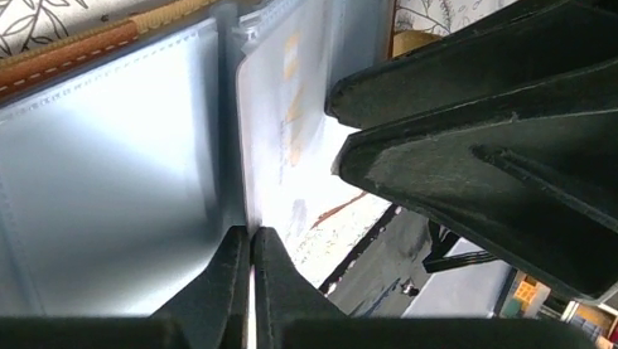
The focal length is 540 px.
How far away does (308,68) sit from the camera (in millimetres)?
151

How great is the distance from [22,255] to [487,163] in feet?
0.360

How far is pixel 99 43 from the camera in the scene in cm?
9.9

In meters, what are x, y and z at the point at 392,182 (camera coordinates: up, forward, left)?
(-0.002, 0.147, -0.022)

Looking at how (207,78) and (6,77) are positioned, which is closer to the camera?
(6,77)

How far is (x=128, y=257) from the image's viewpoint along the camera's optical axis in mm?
122

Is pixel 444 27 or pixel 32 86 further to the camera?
pixel 444 27

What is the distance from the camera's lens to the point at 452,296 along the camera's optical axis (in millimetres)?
505

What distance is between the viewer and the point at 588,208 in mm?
141

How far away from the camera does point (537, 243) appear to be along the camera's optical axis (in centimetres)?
15.3

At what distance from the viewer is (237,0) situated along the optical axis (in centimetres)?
12.4

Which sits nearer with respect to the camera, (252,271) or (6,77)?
(6,77)

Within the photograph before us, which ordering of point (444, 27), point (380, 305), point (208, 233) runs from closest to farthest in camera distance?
1. point (208, 233)
2. point (444, 27)
3. point (380, 305)

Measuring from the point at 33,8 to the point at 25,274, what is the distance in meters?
0.049

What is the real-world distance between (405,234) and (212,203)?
187 millimetres

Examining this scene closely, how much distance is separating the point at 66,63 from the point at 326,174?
0.108m

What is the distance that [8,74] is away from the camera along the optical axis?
0.286ft

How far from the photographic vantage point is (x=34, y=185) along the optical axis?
93 millimetres

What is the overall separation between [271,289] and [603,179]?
96mm

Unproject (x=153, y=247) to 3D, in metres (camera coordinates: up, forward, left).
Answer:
(-0.018, 0.128, 0.038)

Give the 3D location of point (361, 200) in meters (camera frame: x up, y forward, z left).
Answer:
(-0.012, 0.242, -0.022)

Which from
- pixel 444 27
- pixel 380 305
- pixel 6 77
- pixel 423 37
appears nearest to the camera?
pixel 6 77
